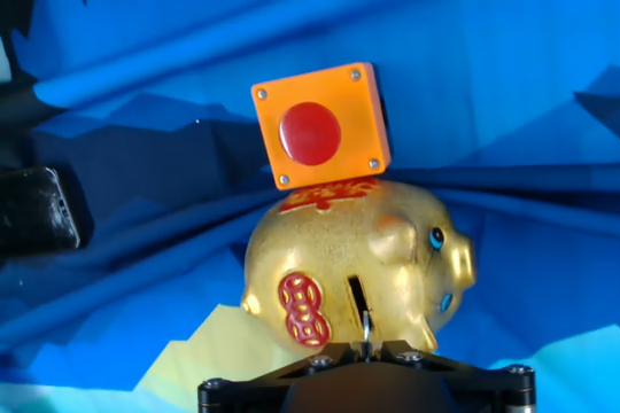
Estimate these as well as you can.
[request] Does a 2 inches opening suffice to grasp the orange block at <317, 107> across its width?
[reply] no
